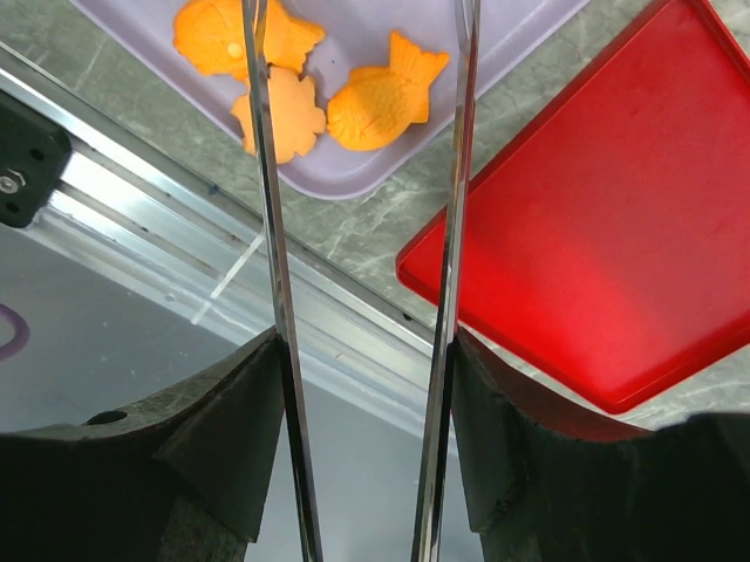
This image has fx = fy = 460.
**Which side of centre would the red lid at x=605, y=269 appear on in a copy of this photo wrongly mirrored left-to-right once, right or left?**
Left

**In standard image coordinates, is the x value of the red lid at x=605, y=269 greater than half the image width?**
Yes

